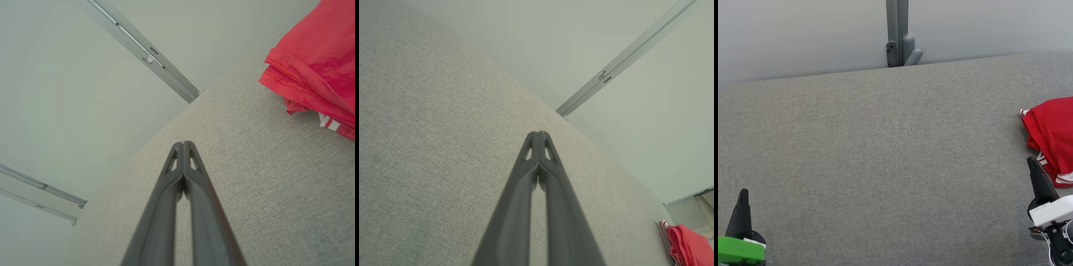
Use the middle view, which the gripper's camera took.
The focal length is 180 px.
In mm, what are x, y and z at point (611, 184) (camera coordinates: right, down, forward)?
(183, 124, 444)

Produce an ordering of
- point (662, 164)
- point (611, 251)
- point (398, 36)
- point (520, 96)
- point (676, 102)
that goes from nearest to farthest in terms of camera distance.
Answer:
point (398, 36)
point (611, 251)
point (520, 96)
point (676, 102)
point (662, 164)

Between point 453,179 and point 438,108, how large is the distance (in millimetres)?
100

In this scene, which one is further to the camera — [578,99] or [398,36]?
[578,99]

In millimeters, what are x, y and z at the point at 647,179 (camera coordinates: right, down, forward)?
(653, 273, 1062)

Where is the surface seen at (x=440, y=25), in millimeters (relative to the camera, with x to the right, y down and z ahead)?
(-210, -236, 373)

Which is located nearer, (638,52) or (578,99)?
(638,52)

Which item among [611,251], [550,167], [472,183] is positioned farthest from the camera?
[611,251]

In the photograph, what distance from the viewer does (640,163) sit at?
0.99 meters

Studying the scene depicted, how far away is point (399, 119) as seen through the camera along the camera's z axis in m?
0.19

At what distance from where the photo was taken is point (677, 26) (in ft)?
1.91

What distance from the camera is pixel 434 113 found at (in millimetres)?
228

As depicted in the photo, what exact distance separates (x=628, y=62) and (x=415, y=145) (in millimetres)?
743

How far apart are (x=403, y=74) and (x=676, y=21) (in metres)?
0.79

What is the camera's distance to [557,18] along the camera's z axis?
60.5cm

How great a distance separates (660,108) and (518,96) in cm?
70.3

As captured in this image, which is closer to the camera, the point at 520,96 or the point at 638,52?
the point at 520,96

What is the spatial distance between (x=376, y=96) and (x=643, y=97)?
861 mm

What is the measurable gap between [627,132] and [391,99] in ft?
3.00

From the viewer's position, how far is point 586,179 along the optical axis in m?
0.37

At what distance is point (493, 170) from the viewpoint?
9.32 inches

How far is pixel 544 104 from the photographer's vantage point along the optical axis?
46.6 cm

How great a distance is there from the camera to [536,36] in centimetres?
64.4
